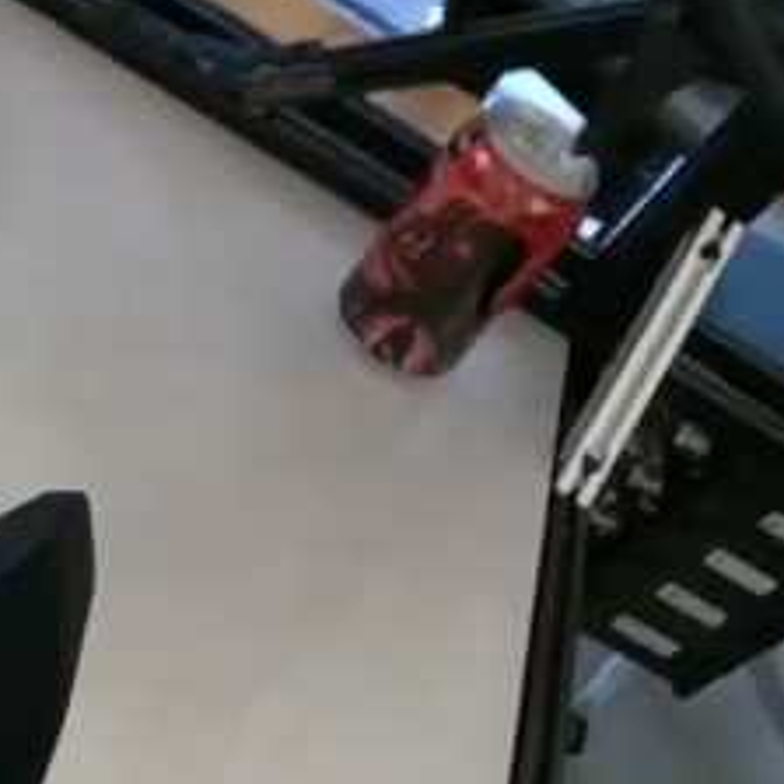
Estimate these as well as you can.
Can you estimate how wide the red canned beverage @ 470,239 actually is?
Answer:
Close to 6.0 centimeters.
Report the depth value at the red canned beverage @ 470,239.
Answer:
Its depth is about 46.3 centimeters.
